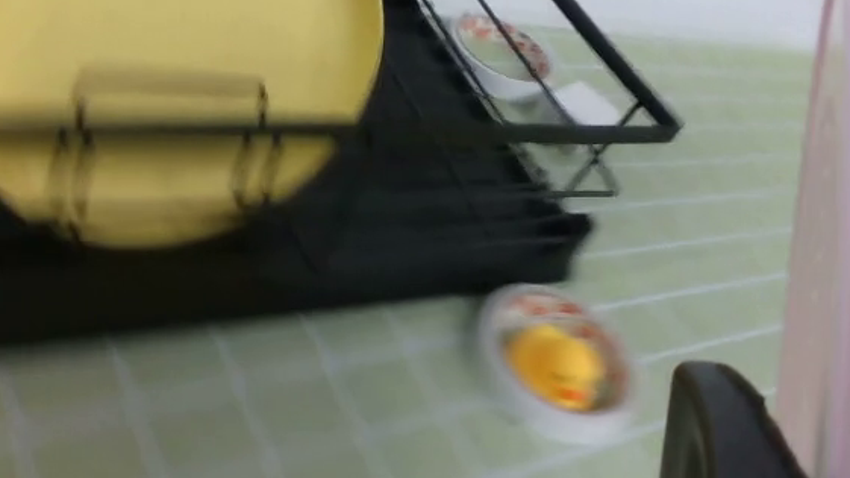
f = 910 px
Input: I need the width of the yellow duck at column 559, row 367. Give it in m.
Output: The yellow duck at column 559, row 367: about 0.054 m.
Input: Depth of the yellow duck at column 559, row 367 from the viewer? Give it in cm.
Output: About 49.4 cm from the camera.
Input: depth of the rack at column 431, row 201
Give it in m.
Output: The rack at column 431, row 201 sits about 0.563 m away.
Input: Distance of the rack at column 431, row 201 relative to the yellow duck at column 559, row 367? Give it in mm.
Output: I'd say 133 mm.
